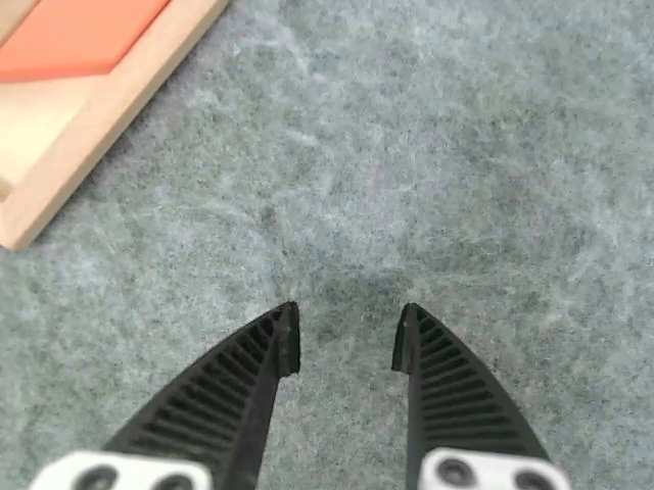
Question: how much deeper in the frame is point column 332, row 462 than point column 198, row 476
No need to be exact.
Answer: 0.08 m

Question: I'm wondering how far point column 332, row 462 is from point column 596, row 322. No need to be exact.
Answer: 0.11 m

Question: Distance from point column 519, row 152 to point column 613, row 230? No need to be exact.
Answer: 0.05 m

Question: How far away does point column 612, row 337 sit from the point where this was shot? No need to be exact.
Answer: 0.17 m

